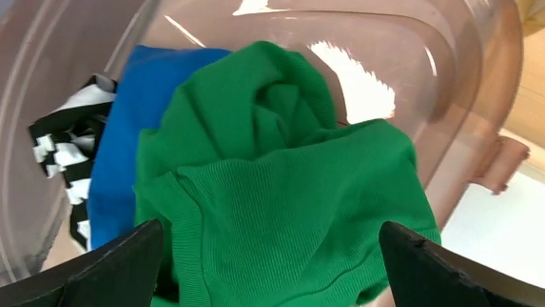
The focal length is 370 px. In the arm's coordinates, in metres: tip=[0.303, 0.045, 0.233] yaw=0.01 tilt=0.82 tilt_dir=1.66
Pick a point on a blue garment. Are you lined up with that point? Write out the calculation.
Blue garment: pixel (155, 71)
Going straight down, the gripper lands at: (283, 213)
Gap right in the image ≈ -0.119 m
Gap up in the image ≈ 0.102 m
Image right, in the arm's axes = (cos(yaw), sin(yaw)) = (cos(0.01), sin(0.01)) = (1.000, 0.010)
Image up, in the arm's axes = (-sin(yaw), cos(yaw)) = (-0.010, 1.000)
Move = gap right × image right + gap up × image up = -0.119 × (1.000, 0.010) + 0.102 × (-0.010, 1.000) = (-0.120, 0.101) m
New position = tip + move = (0.303, 0.045) + (-0.120, 0.101) = (0.183, 0.146) m
Length of the move = √((-0.120)² + 0.101²) = 0.157 m
Lined up (within 0.02 m)? 0.157 ≥ 0.02, so no
